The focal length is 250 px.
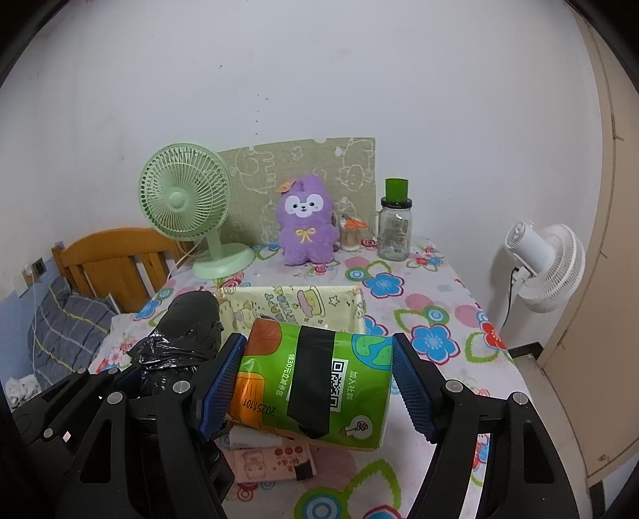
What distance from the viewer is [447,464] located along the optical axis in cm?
4.1

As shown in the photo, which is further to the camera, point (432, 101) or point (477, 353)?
point (432, 101)

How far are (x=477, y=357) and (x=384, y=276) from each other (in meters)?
0.264

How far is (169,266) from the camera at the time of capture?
2.480 feet

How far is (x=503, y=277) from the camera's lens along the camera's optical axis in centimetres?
72.7

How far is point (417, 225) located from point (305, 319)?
1.614ft

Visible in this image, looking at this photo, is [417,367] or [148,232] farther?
[148,232]

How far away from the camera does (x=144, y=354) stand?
0.353 ft

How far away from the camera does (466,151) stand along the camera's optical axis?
53.7 cm

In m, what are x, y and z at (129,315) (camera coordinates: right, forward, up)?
(-0.564, 0.575, -0.126)

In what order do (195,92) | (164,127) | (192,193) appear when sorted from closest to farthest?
(192,193) → (195,92) → (164,127)

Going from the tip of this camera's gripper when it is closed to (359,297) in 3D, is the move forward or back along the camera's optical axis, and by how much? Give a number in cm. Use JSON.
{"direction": "forward", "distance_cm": 15.9}

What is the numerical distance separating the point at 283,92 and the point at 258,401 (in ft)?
2.144

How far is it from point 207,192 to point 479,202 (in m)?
0.731

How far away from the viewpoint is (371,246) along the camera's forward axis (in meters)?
0.632

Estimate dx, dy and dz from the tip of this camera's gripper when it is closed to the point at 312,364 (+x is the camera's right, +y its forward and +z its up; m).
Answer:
(-0.003, -0.025, -0.004)

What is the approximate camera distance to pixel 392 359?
104 mm

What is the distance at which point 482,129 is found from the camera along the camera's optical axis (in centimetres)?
49.5

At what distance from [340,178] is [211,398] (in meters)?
0.621

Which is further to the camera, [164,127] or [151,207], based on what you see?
[164,127]

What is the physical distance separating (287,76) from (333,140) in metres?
0.217

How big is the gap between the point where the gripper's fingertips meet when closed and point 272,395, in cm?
4.2

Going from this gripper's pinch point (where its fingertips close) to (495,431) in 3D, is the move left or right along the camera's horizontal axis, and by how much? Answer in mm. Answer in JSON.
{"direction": "right", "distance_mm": 61}

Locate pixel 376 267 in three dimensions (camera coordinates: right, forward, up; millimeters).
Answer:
(131, 539, 13)

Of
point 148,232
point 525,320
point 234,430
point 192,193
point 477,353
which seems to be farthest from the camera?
point 525,320

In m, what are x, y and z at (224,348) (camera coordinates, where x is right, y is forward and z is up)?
(-0.041, 0.100, -0.033)

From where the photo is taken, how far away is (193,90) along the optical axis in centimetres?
47.3
